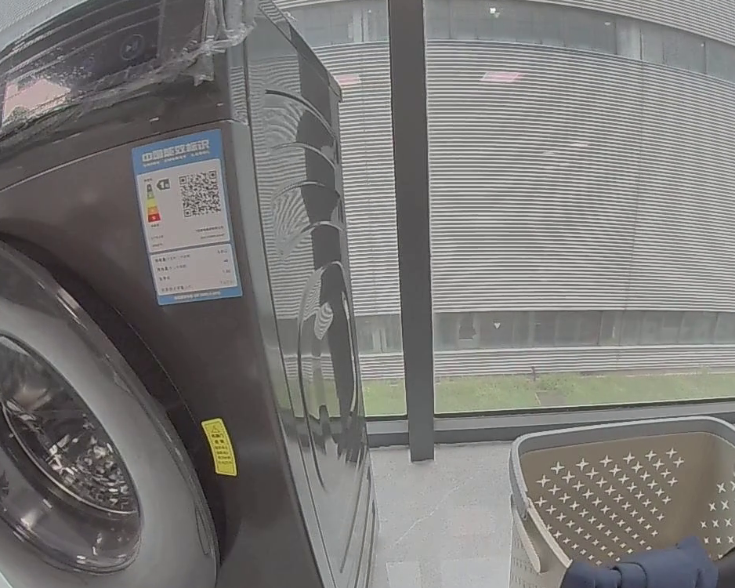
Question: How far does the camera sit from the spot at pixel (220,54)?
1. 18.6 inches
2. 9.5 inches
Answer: 2. 9.5 inches

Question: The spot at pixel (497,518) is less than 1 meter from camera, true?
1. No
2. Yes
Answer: 2. Yes

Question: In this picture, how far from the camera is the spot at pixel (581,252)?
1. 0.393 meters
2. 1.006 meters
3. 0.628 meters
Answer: 2. 1.006 meters

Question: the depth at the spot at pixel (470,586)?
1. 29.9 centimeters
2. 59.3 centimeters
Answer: 2. 59.3 centimeters

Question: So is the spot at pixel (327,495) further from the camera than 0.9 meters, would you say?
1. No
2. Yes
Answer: 1. No

